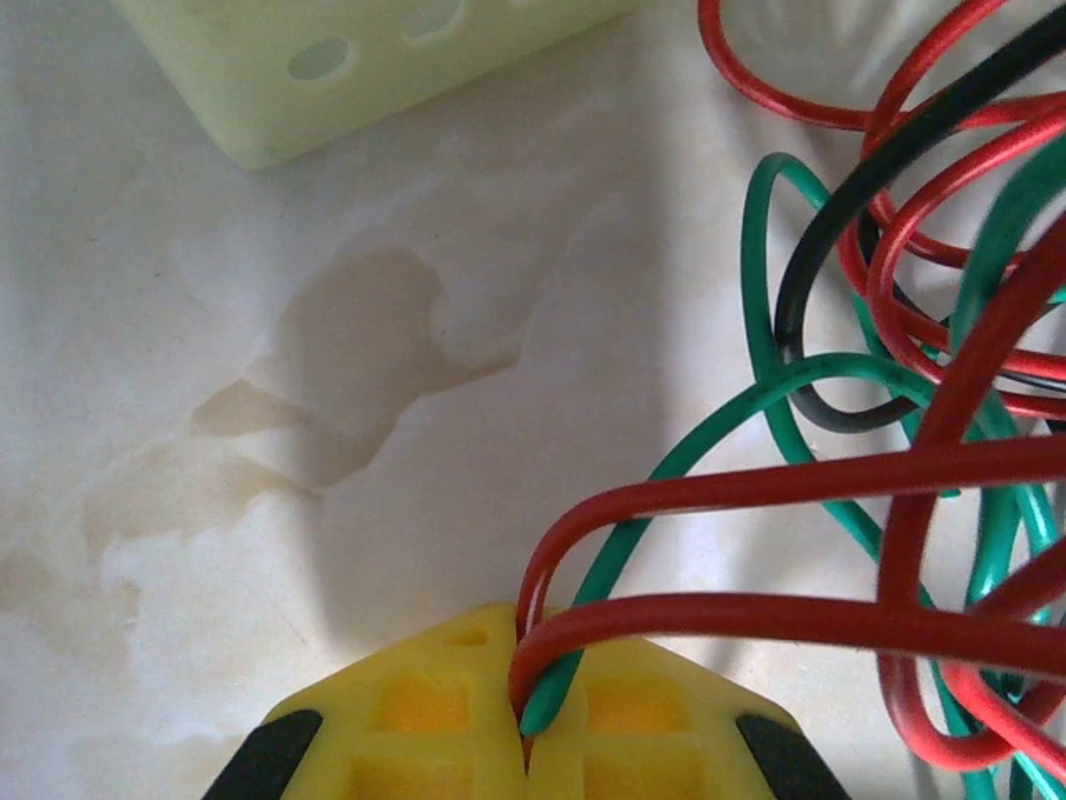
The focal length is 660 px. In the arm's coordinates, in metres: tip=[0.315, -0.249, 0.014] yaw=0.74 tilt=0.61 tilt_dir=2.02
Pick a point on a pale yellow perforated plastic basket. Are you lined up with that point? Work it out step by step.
Pale yellow perforated plastic basket: at (278, 75)
Spot straight below the gripper: (525, 641)
Offset right in the image ≈ -0.034 m
Offset up in the image ≈ 0.069 m
Image right, in the arm's axes = (cos(yaw), sin(yaw)) = (cos(0.74), sin(0.74)) = (0.738, 0.674)
Image up, in the arm's axes = (-sin(yaw), cos(yaw)) = (-0.674, 0.738)
Move = offset right * image right + offset up * image up = -0.034 * (0.738, 0.674) + 0.069 * (-0.674, 0.738) = (-0.072, 0.028) m
Target = tip + move = (0.315, -0.249) + (-0.072, 0.028) = (0.243, -0.221) m
Length of the move = sqrt((-0.072)^2 + 0.028^2) = 0.077 m
Lined up (within 0.02 m)? 0.077 >= 0.02, so no
